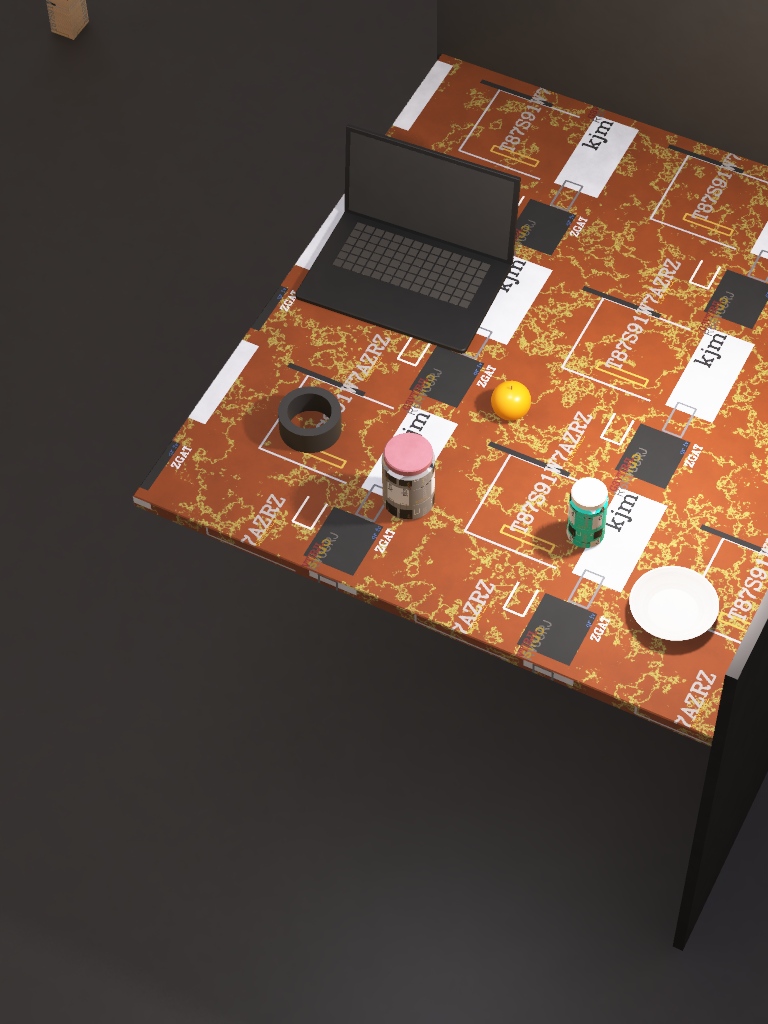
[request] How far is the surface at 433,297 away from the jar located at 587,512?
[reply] 0.60 metres
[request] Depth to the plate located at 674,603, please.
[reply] 3.89 metres
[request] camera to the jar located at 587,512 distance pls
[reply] 3.88 metres
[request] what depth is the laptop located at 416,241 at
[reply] 4.35 metres
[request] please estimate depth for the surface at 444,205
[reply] 4.28 metres
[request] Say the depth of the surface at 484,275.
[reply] 4.30 metres
